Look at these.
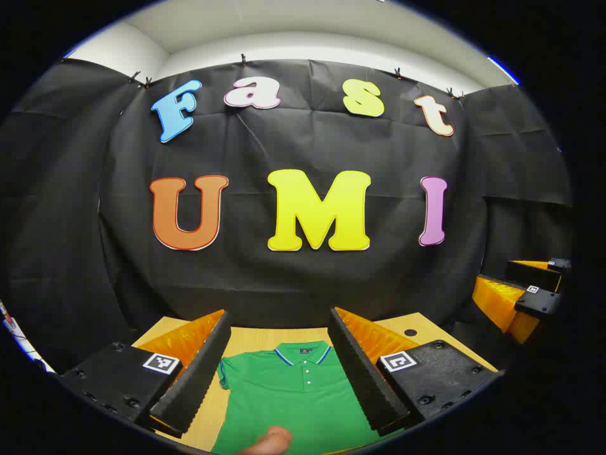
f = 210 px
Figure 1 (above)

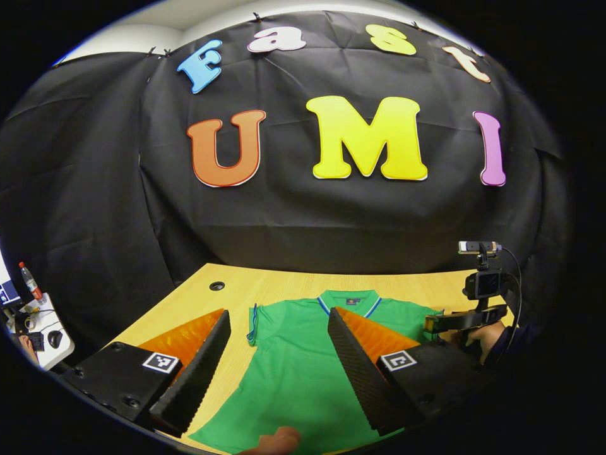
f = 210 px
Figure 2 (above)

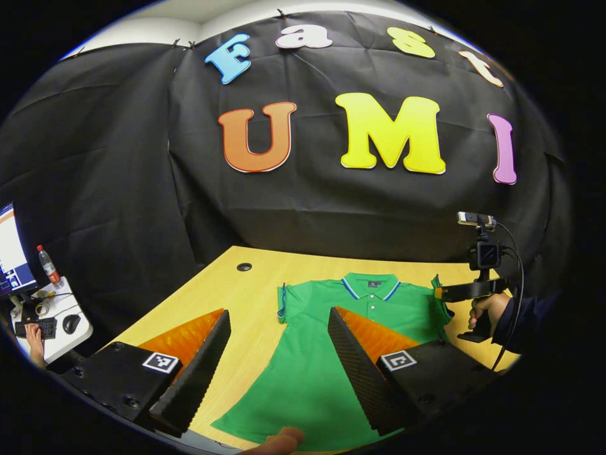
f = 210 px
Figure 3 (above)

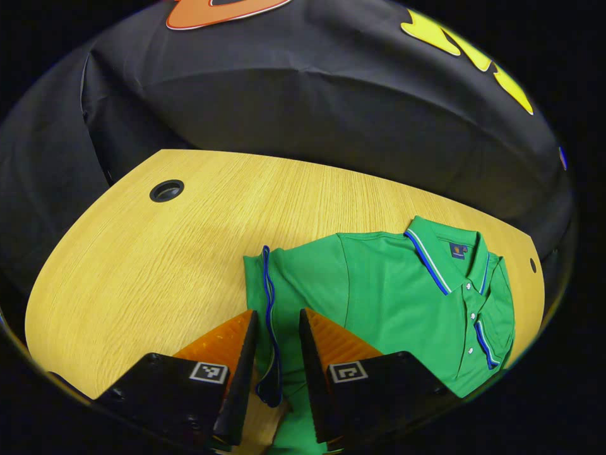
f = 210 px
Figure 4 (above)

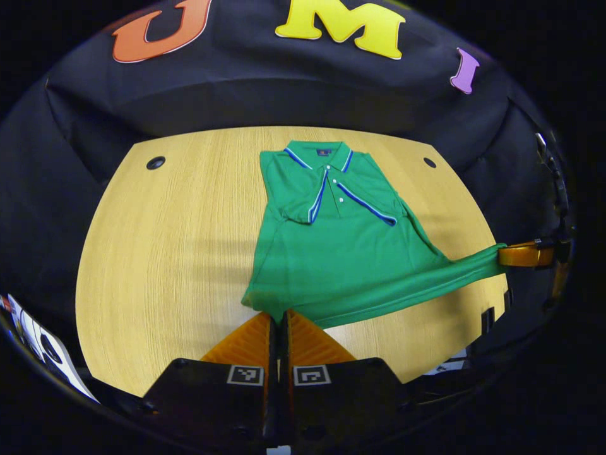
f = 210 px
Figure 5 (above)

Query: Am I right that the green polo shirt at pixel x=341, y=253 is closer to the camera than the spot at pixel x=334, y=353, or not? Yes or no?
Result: no
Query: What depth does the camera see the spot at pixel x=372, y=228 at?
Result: 35.9 centimeters
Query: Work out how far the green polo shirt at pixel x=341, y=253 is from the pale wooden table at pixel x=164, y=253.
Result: 29.9 centimeters
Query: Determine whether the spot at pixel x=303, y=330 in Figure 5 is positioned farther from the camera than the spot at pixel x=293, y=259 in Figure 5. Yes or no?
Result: no
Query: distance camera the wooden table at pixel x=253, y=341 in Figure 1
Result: 54.9 centimeters
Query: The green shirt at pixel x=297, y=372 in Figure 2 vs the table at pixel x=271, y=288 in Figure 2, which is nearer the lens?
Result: the green shirt
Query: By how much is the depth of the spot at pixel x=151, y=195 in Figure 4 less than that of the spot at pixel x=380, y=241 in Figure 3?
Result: 43.6 centimeters
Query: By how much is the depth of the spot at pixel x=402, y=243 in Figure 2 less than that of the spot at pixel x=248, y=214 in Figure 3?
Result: 15.0 centimeters
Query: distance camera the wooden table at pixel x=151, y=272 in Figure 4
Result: 15.0 centimeters
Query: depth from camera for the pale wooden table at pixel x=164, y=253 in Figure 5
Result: 28.2 centimeters
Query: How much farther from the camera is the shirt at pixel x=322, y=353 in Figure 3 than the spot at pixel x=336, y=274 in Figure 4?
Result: 12.8 centimeters
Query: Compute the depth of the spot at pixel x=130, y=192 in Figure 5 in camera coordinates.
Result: 34.7 centimeters
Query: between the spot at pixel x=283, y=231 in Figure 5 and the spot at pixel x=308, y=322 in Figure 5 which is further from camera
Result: the spot at pixel x=283, y=231 in Figure 5
